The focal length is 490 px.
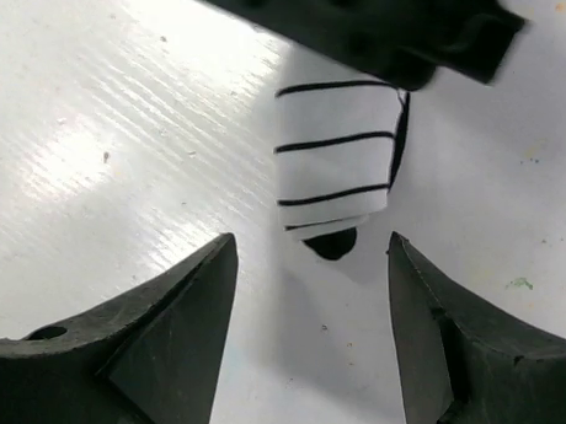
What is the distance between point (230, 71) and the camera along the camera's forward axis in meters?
0.187

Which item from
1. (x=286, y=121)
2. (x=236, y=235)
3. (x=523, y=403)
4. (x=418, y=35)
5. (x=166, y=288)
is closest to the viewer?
(x=523, y=403)

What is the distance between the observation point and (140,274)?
7.65 inches

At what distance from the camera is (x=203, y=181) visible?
19.0 centimetres

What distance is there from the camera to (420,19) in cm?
7.4

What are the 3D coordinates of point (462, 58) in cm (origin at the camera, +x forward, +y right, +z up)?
(7.5, 2.9, 2.5)

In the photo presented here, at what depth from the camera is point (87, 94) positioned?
0.631 feet

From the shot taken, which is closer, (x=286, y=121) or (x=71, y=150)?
(x=286, y=121)

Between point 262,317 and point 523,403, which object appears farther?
point 262,317

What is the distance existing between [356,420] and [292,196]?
0.308 feet

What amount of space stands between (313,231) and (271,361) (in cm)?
6.0

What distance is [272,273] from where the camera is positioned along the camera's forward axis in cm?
18.9

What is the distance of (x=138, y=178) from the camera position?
0.192 metres

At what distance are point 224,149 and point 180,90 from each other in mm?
29

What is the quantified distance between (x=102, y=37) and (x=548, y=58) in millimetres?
173

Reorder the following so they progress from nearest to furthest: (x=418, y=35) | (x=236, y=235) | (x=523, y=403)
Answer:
(x=523, y=403), (x=418, y=35), (x=236, y=235)

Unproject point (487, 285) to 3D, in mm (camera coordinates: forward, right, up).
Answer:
(182, 79, -29)

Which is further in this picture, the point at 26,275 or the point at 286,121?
the point at 26,275

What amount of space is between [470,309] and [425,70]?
0.147ft

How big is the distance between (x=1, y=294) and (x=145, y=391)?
146mm

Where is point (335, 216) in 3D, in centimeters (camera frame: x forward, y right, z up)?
(16.0, 1.7, -0.2)

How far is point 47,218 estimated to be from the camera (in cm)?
19.7

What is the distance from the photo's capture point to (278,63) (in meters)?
0.184
